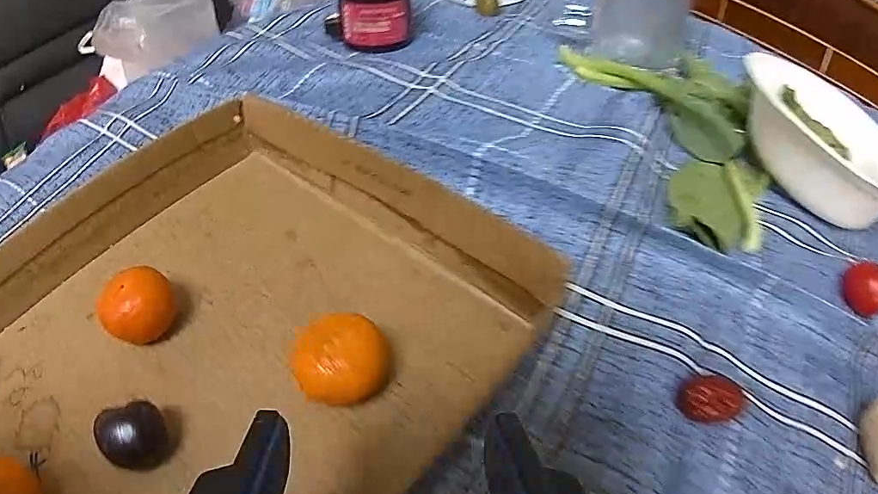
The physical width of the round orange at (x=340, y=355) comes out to 3.4 centimeters.
